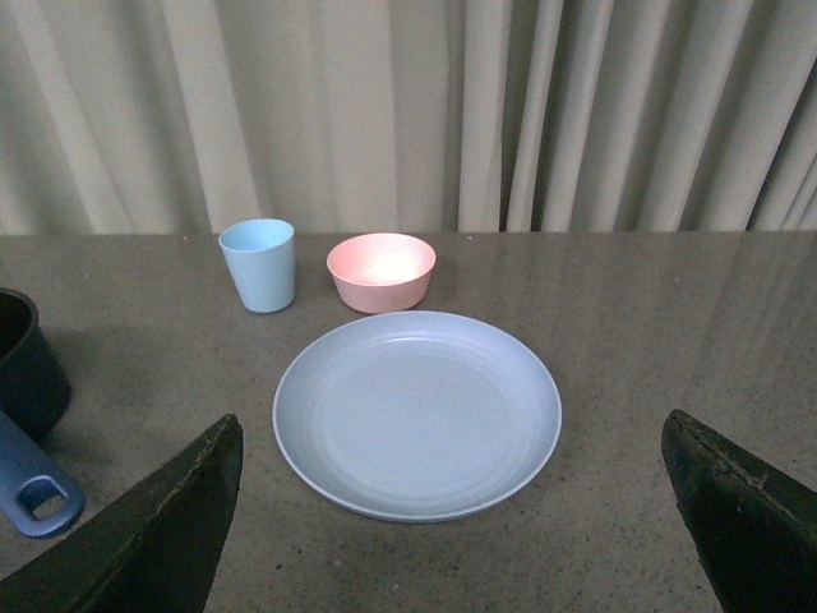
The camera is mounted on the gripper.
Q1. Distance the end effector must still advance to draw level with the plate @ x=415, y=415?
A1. 235 millimetres from the fingertips.

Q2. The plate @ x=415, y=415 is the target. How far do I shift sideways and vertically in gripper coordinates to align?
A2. You'd move 4 millimetres to the left and 205 millimetres down.

